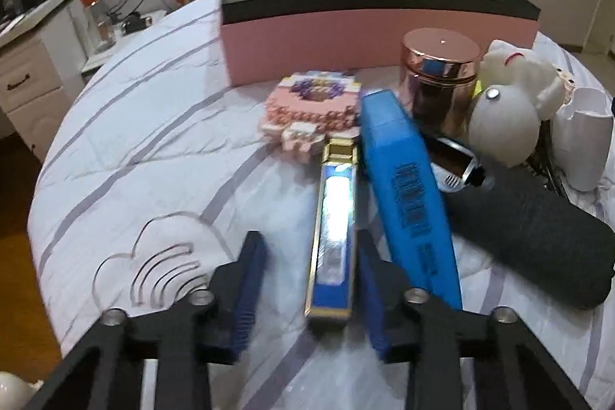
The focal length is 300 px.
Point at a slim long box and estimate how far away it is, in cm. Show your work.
Location: (334, 227)
Edge pixels: (315, 229), (355, 233)
Span in the image = √((355 - 315)² + (233 - 229)²) = 40 px
Actual span ≈ 1.5 cm
Depth = focal length × actual span / span in the image = 300 × 1.5 / 40 = 11.2 cm
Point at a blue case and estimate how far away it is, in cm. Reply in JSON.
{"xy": [404, 193], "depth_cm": 11.1}
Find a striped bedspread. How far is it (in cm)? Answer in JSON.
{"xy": [141, 143], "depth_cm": 16.1}
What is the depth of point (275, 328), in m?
0.097
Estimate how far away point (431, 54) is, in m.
0.135
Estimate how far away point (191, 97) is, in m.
0.189
